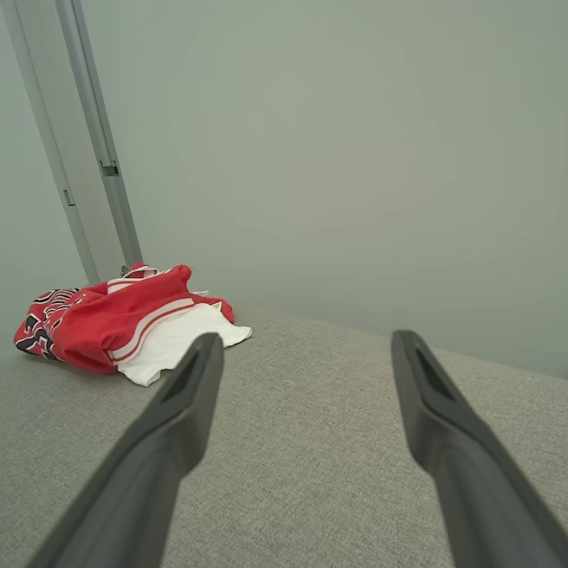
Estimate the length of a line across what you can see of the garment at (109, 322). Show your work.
Actual size ~ 19.2 cm
Endpoints: (22, 350), (200, 294)
Apparent size = sqrt((200 - 22)**2 + (350 - 294)**2) = 187 px
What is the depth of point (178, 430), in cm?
8.1
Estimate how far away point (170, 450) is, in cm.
7.8
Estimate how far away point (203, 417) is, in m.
0.090
